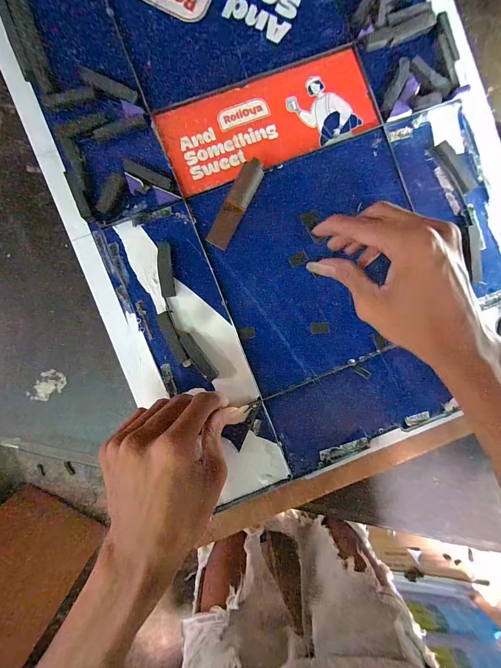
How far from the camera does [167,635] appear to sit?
45.7 cm

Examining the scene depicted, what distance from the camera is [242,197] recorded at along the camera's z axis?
25.1cm

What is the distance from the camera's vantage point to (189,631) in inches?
16.37

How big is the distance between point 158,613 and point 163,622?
0.050 feet

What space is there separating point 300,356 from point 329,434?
3.19 inches

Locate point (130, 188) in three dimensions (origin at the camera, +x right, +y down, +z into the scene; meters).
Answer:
(-0.106, -0.128, 0.250)

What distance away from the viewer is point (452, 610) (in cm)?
90.1

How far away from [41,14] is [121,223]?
0.18m

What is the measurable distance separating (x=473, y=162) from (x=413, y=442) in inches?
10.96

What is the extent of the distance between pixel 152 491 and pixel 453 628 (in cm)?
124.8

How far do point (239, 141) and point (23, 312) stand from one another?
0.888ft

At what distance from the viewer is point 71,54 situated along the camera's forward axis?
243 mm

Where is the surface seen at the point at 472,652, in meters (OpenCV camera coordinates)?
(0.635, 0.911, 0.822)

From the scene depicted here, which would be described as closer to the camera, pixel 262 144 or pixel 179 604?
pixel 262 144

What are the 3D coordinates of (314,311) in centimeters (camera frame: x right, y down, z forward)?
(6.1, -2.2, 27.2)

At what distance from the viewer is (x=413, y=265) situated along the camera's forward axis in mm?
185

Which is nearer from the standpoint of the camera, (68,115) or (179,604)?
(68,115)

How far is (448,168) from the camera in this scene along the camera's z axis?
0.27m

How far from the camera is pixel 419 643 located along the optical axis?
0.41 metres

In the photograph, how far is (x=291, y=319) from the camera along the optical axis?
0.891 feet

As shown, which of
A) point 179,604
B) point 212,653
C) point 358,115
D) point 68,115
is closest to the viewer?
point 68,115

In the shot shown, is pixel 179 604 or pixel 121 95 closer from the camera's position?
pixel 121 95

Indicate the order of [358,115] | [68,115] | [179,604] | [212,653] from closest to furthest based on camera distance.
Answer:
1. [68,115]
2. [358,115]
3. [212,653]
4. [179,604]
